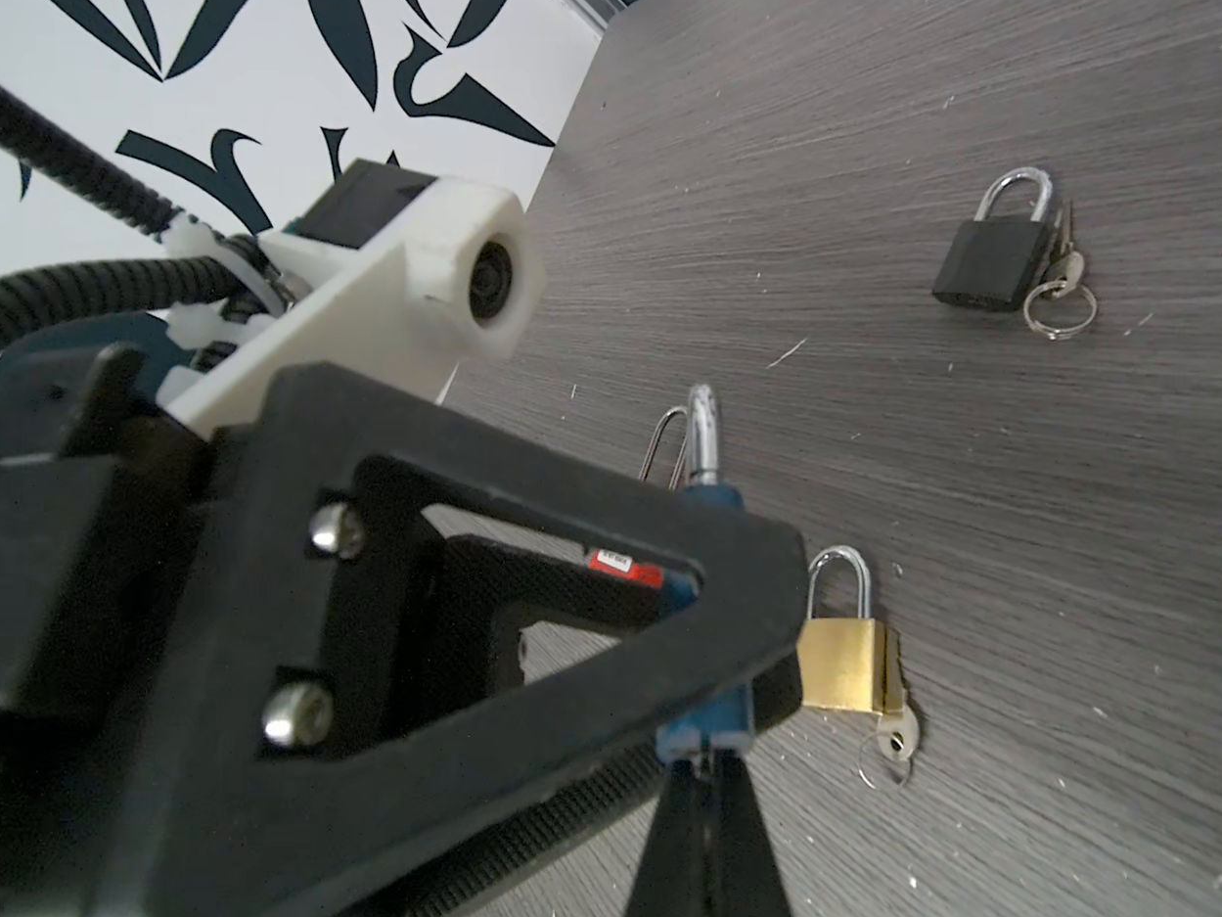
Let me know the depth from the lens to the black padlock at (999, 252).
230 mm
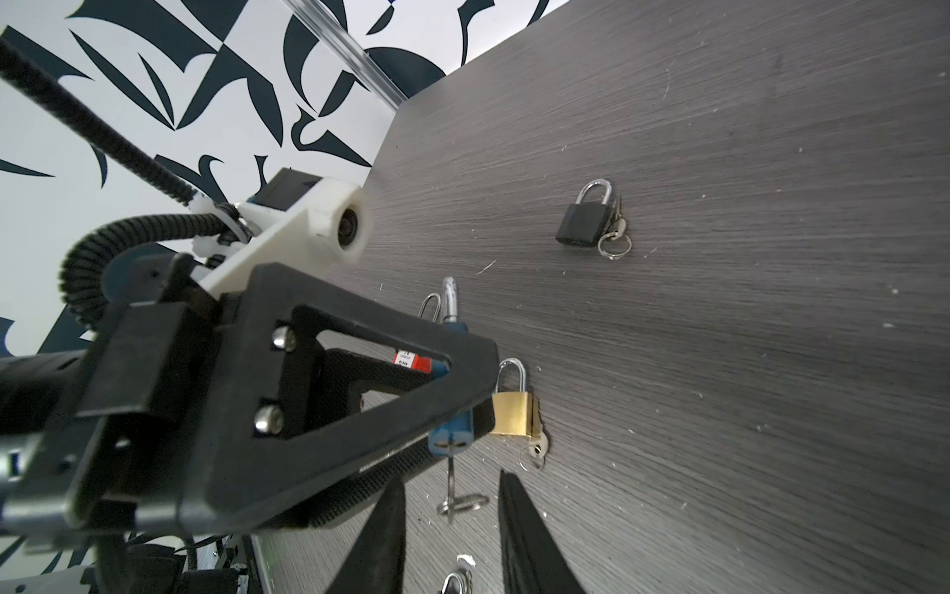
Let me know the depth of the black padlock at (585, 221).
246 mm
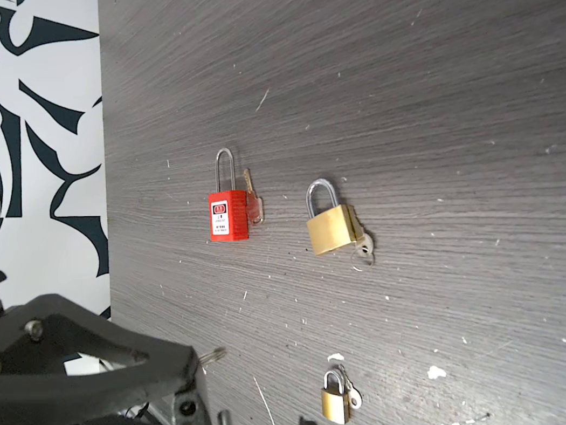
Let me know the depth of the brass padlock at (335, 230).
264 mm
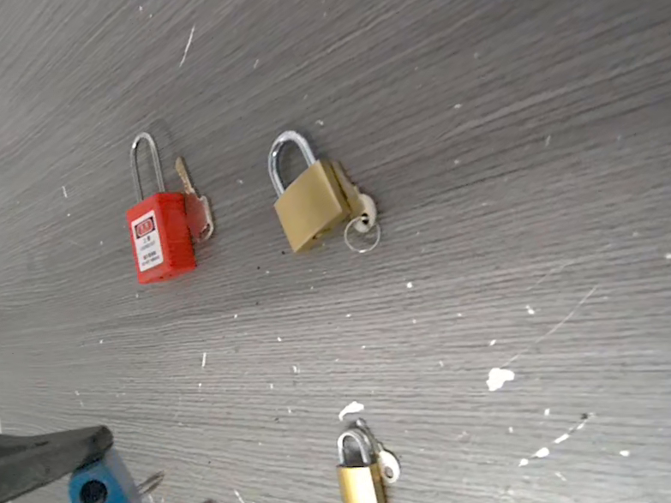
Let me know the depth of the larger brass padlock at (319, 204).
264 mm
